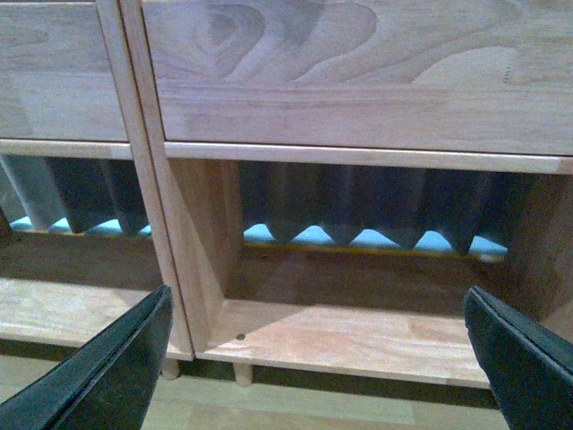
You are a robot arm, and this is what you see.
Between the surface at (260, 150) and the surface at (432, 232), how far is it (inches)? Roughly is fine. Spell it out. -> Twenty-four inches
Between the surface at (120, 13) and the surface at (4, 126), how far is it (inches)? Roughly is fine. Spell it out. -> Eight inches
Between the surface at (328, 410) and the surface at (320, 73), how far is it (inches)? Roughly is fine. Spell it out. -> Twenty-three inches
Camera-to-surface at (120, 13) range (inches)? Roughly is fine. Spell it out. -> Twelve inches
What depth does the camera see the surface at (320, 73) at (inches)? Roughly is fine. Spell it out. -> Twelve inches
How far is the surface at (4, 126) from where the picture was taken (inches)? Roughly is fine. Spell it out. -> Sixteen inches
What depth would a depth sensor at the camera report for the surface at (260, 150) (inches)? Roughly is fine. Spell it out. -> Fourteen inches
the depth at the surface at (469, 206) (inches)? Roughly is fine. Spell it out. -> Twenty-nine inches
